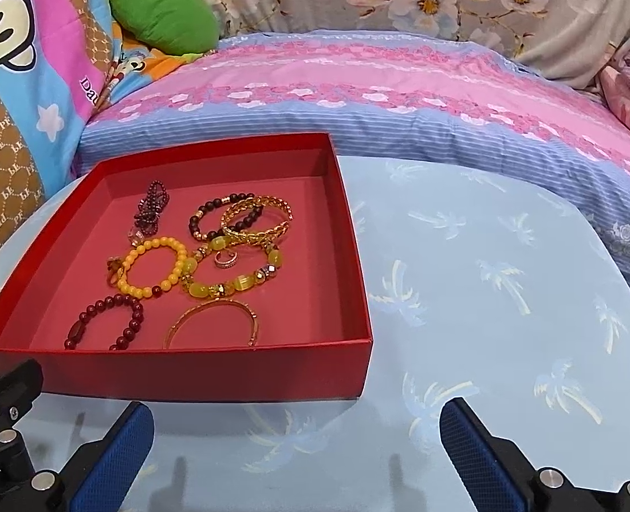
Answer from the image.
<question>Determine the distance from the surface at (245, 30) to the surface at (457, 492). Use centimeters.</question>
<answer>126.4 centimeters</answer>
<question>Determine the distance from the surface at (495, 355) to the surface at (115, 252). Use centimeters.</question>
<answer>30.0 centimeters</answer>
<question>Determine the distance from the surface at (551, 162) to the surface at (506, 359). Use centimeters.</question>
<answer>32.7 centimeters</answer>
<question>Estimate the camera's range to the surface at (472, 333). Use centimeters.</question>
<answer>20.3 centimeters</answer>
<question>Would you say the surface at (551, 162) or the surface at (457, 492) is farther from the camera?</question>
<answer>the surface at (551, 162)</answer>
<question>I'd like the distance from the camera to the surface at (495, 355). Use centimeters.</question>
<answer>18.9 centimeters</answer>
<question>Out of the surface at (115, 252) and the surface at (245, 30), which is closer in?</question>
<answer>the surface at (115, 252)</answer>
